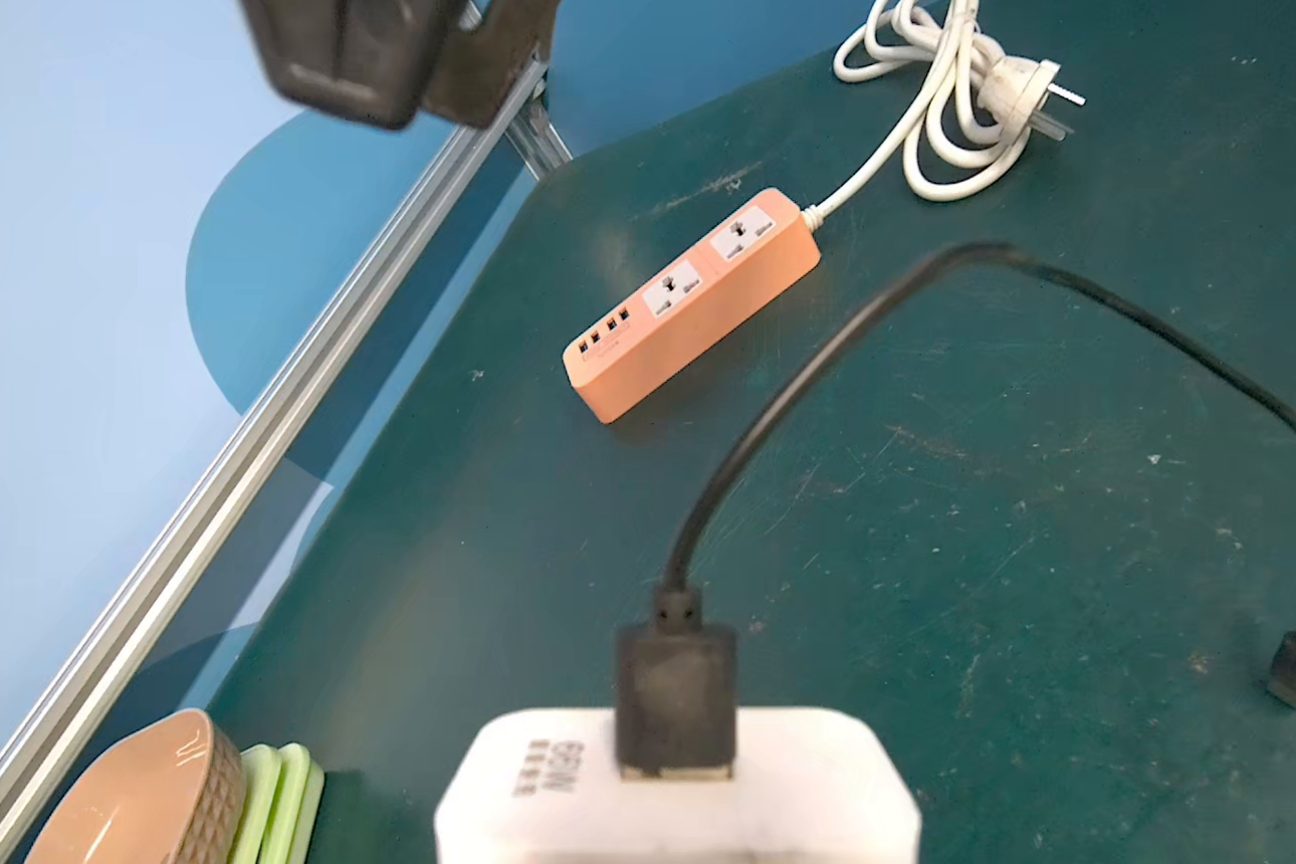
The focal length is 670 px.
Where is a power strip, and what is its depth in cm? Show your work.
Pixel: (754, 255)
Opposite edges: (578, 392), (802, 217)
Size in the image = sqrt((802 - 578)**2 + (392 - 217)**2) = 284 px
Real size ~ 14.8 cm
Depth = focal length * real size / size in the image = 670 * 14.8 / 284 = 34.9 cm
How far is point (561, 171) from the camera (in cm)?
65.3
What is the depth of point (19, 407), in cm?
41.2
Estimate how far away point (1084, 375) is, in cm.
25.3
